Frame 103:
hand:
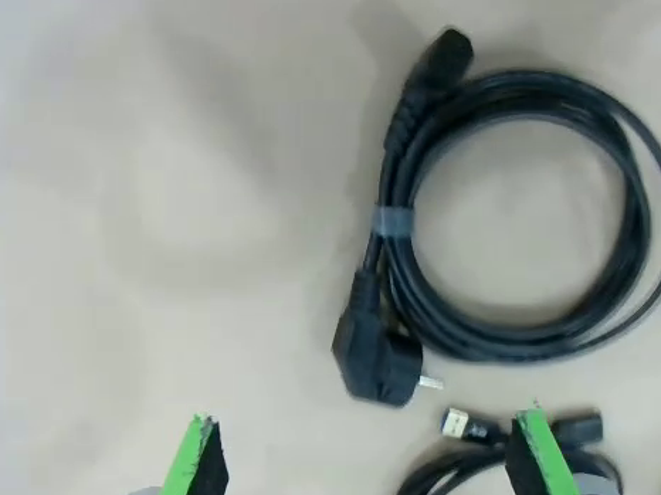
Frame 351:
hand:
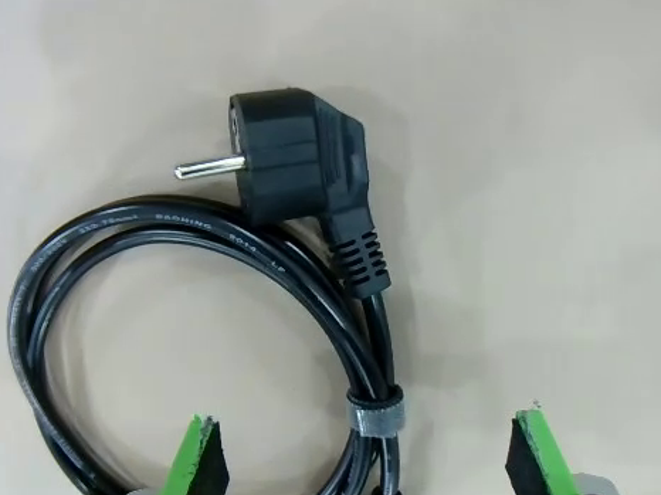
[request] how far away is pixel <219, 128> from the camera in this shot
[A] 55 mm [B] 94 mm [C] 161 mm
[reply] [C] 161 mm
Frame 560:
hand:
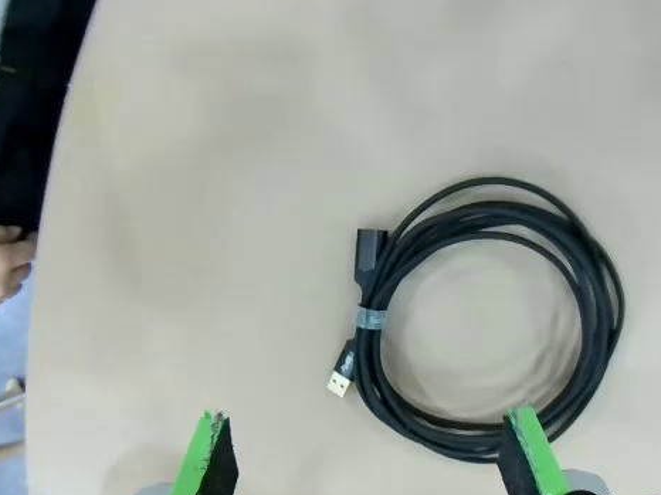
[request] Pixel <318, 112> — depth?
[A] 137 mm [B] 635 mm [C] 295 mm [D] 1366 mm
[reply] [C] 295 mm
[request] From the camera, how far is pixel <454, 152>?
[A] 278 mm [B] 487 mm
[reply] [A] 278 mm
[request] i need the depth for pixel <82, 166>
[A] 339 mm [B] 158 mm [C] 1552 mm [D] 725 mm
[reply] [A] 339 mm
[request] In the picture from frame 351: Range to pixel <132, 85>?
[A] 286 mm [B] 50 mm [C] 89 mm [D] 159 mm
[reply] [D] 159 mm
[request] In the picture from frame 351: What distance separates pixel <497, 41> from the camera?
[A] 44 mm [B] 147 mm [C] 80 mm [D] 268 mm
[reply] [B] 147 mm
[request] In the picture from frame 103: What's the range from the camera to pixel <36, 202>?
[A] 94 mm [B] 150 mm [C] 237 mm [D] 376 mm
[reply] [C] 237 mm
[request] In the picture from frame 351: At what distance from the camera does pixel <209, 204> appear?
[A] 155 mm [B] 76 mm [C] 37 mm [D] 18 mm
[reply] [A] 155 mm
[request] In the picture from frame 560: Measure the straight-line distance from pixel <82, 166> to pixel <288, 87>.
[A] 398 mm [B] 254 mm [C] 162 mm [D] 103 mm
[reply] [C] 162 mm
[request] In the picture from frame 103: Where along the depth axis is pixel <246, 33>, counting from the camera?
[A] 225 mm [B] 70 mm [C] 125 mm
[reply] [A] 225 mm
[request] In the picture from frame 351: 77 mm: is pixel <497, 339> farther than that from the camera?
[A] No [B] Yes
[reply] [B] Yes
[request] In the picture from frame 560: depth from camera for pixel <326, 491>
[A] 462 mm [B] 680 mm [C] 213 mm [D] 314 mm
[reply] [D] 314 mm
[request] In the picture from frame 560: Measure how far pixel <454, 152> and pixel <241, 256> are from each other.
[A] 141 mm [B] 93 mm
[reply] [A] 141 mm
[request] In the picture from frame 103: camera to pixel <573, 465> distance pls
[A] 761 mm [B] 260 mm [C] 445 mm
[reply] [B] 260 mm
